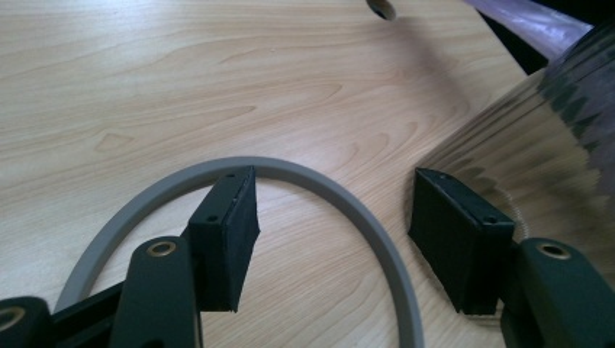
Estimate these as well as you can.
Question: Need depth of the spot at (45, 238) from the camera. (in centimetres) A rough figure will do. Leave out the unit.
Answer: 16

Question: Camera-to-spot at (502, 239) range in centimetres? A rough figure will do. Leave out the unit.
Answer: 7

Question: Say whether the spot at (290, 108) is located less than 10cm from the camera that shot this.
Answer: No

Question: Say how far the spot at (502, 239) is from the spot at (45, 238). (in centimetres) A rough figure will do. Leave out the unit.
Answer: 20

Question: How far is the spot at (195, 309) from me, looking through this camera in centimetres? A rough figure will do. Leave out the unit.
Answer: 5

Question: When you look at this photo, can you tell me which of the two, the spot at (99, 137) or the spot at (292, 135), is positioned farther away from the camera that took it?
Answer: spot at (292, 135)

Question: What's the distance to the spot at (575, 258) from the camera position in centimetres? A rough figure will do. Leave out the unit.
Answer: 6

